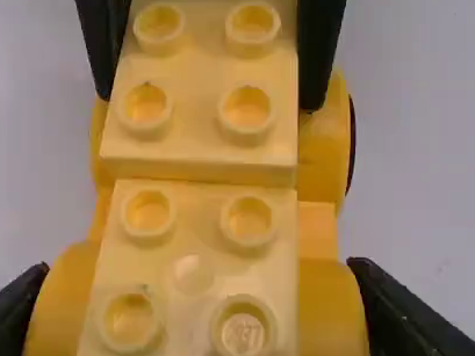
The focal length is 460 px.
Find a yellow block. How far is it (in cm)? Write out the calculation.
Pixel: (192, 314)
Endpoints: (93, 287), (296, 289)
Span in the image = √((296 - 93)² + (289 - 287)²) = 203 px
True span ≈ 3.0 cm
Distance = focal length × true span / span in the image = 460 × 3.0 / 203 = 6.8 cm
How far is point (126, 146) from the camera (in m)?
0.074
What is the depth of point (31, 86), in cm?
14.3
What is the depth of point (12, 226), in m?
0.118
